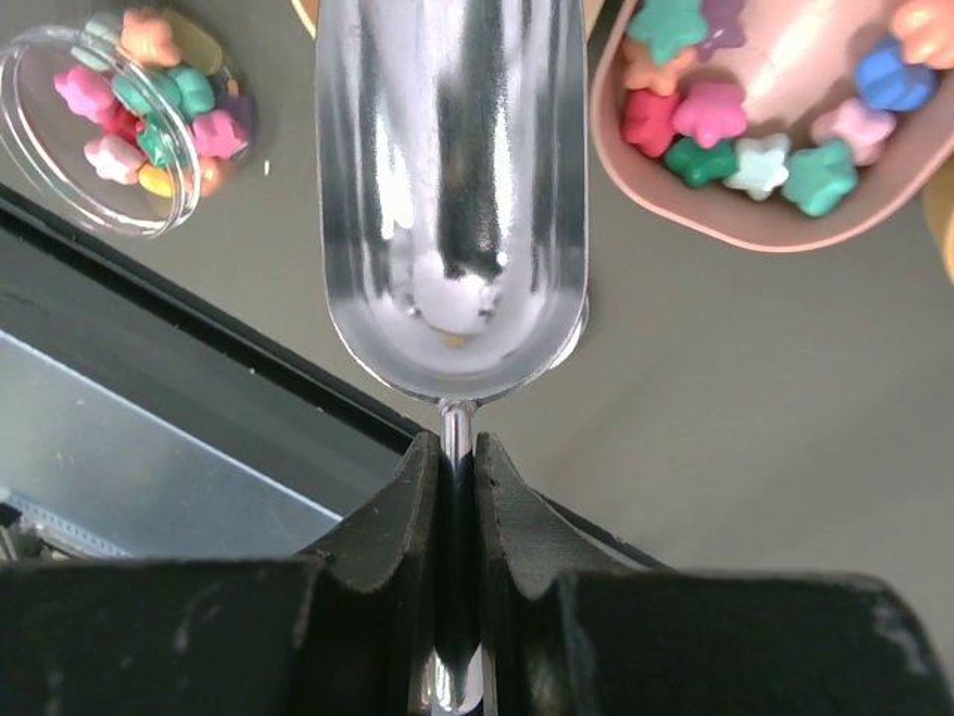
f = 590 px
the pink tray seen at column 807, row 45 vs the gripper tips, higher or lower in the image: Higher.
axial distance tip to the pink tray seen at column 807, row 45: 11 cm.
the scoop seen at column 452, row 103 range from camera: 10 cm.
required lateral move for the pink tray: Right.
